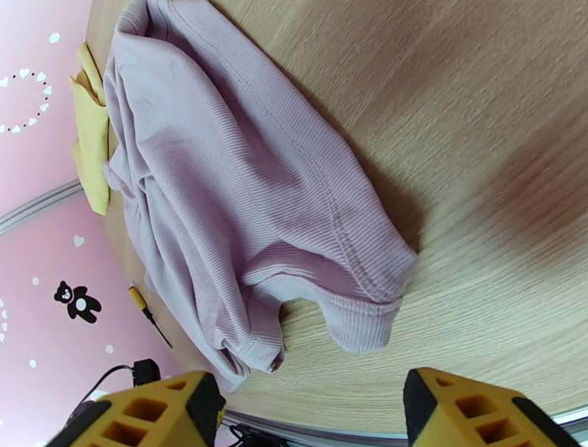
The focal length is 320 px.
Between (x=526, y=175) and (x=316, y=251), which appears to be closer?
(x=526, y=175)

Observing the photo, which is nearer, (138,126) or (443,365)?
(443,365)

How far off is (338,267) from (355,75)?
86mm

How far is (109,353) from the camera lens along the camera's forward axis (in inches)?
25.34

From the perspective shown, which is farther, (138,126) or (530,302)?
(138,126)

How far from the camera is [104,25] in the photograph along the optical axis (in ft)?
0.999

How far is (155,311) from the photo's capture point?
58.1 cm

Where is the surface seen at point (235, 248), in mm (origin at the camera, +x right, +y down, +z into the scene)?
(-37, 16, 199)

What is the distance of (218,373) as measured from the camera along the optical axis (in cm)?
43.7

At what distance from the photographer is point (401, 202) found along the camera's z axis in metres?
0.130

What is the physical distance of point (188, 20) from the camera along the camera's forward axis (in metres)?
0.167

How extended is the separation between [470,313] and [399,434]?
0.143 metres

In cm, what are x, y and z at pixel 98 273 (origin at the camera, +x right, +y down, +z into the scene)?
(-52.6, 12.8, 71.5)

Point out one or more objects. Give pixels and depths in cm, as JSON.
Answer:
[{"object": "ribbed hem", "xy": [361, 323], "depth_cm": 13.3}]

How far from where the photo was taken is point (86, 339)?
626 millimetres

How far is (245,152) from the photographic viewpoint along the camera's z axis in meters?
0.169

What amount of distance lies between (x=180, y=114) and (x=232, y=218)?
0.263 ft

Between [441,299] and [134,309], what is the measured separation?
31.25 inches
